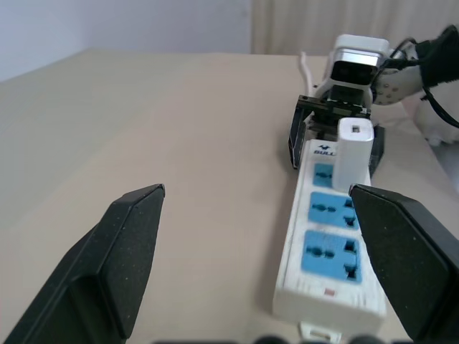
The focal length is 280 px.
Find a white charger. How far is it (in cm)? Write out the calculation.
Position in the image: (356, 134)
Edge pixels: (349, 186), (357, 117)
Size in pixels = √((357 - 349)² + (186 - 117)²) = 69 px
Physical size ≈ 5.5 cm
Depth = focal length · physical size / size in pixels = 280 · 5.5 / 69 = 22.3 cm
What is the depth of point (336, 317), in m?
0.158
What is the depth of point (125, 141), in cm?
36.0
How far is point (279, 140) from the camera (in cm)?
34.8
